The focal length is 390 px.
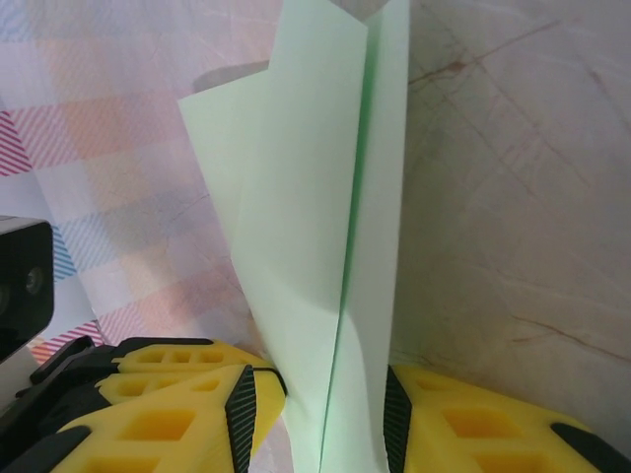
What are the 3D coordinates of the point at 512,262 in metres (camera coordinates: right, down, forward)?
(0.034, 0.004, 0.066)

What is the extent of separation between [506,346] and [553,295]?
15 mm

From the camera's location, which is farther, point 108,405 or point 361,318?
point 108,405

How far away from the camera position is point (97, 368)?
148 mm

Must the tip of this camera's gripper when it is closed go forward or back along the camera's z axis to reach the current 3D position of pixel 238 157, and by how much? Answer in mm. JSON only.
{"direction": "forward", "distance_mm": 24}

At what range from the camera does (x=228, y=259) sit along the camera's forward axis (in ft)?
0.50

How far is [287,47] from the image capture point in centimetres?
8.6

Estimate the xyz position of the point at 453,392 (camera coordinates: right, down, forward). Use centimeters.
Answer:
(2.7, 2.9, 7.3)

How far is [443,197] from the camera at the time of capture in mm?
71

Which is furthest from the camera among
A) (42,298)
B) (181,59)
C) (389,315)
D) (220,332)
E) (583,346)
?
(220,332)

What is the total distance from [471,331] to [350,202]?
3.8 cm

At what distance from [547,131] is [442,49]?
2.1 cm

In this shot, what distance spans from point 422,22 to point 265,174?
0.06m

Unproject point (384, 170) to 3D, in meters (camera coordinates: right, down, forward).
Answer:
(0.015, -0.014, 0.078)

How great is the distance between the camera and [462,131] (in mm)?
64

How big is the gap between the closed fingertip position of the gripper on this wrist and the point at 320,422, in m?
0.05

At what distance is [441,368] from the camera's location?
0.09m

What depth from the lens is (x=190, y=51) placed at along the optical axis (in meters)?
0.12

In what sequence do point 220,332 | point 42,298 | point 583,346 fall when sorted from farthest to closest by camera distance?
1. point 220,332
2. point 42,298
3. point 583,346

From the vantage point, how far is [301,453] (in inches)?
6.27

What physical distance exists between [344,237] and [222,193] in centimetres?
5.7

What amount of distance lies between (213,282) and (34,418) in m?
0.08

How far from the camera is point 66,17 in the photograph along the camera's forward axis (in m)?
0.19

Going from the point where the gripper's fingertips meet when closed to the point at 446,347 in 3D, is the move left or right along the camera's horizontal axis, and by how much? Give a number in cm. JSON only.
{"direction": "right", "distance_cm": 2.8}

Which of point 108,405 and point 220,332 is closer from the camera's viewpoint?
point 108,405

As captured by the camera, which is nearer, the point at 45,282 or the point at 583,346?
the point at 583,346

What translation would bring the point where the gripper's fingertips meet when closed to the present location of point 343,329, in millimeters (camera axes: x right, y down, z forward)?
(8, -10, 15)
